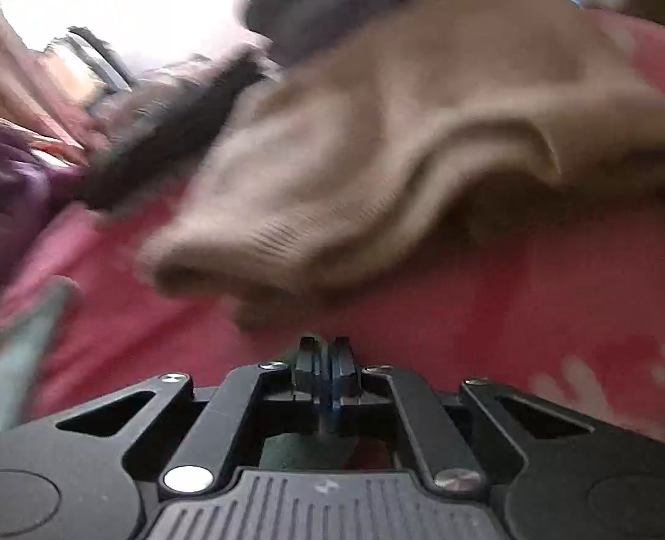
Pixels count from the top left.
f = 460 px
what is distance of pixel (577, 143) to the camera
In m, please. Looks like 0.14m.
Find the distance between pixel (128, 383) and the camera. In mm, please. It's roughly 240mm from the lens.
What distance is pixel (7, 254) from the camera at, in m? About 0.71m.
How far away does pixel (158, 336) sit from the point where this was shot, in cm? Estimated at 26cm.
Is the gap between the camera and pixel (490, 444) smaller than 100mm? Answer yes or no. Yes.
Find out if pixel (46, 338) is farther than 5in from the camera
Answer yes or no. Yes.
